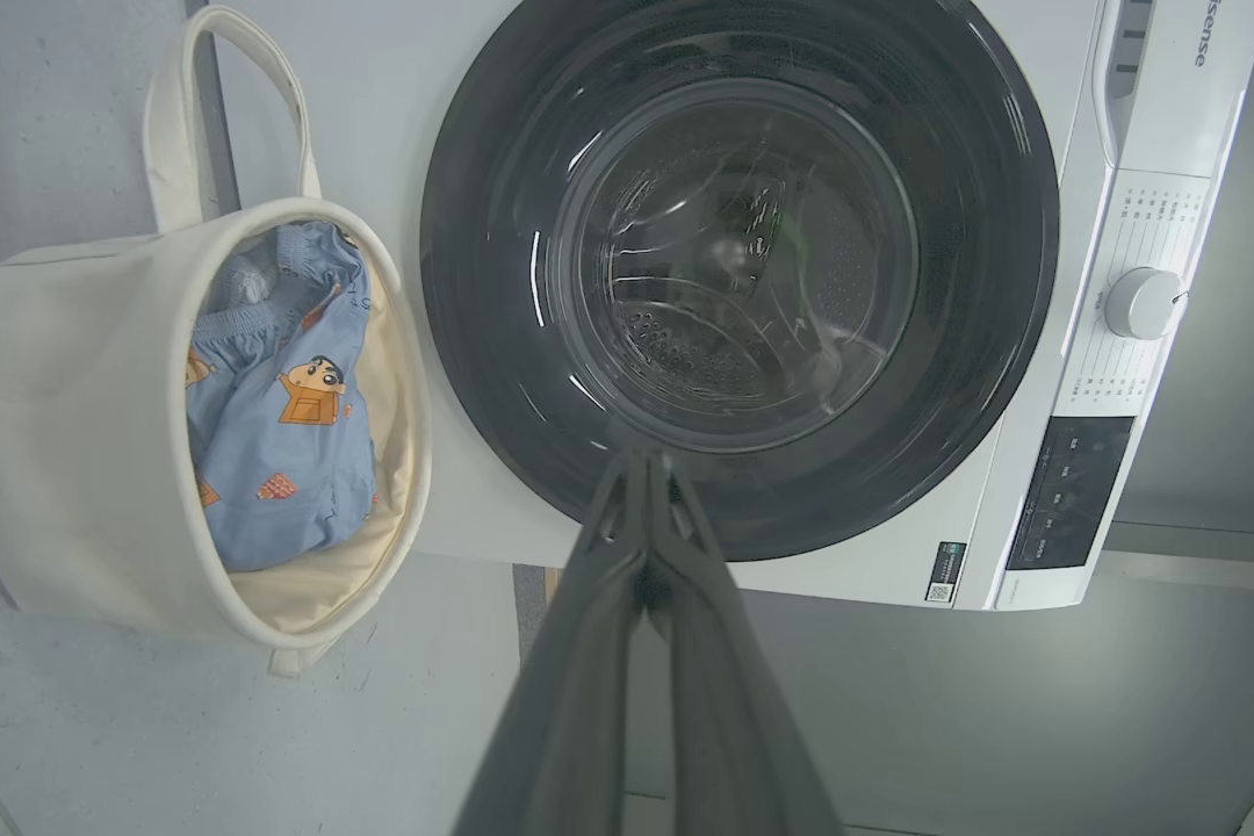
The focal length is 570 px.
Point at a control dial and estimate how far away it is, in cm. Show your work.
Location: (1141, 302)
Opposite edges: (1132, 338), (1150, 266)
Span in the image = sqrt((1150 - 1132)^2 + (338 - 266)^2) = 74 px
True span: about 6.0 cm
Depth = focal length * true span / span in the image = 570 * 6.0 / 74 = 46.2 cm
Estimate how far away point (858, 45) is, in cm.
41.7
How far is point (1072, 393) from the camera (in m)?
0.502
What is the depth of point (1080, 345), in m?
0.487
